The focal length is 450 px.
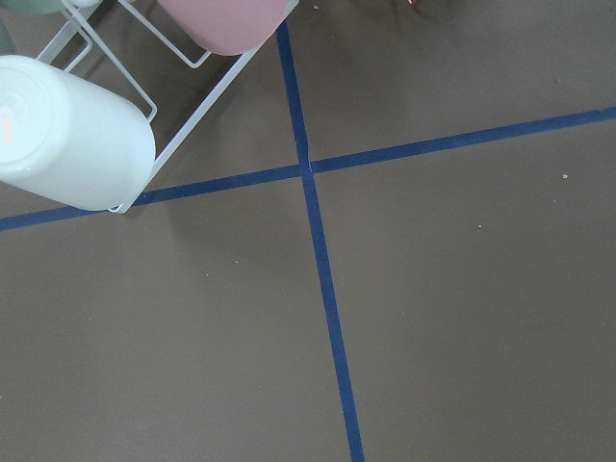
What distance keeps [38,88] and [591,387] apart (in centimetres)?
41.3

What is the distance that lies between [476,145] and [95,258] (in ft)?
1.04

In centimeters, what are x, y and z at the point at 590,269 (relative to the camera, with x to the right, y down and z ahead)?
(21.9, 2.8, 34.7)

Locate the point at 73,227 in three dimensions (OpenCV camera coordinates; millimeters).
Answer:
(-191, -5, 365)

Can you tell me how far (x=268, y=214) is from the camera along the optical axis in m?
0.36

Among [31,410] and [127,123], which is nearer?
[127,123]

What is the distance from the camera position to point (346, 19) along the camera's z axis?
0.36 m

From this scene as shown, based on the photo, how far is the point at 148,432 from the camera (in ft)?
1.17

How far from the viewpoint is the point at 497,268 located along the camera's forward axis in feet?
1.15

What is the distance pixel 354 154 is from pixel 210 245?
137mm

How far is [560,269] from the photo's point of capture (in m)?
0.35

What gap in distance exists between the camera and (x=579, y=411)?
344 millimetres

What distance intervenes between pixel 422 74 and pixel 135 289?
287mm

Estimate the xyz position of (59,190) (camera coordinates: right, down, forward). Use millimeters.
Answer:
(-128, -22, 230)

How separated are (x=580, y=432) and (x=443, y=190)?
21.5 centimetres

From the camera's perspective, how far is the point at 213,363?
35.7 centimetres

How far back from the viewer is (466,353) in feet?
1.15

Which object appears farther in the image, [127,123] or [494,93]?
[494,93]

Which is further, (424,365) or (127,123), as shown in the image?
(424,365)

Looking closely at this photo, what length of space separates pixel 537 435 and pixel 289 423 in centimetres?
19.3

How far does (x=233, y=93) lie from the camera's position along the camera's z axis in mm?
362
